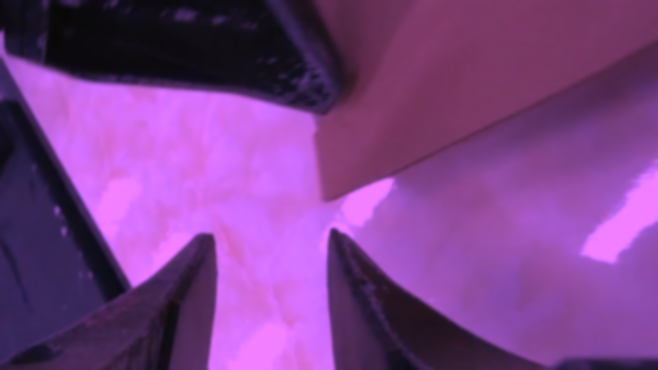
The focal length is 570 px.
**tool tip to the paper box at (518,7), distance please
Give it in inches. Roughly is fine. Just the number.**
3

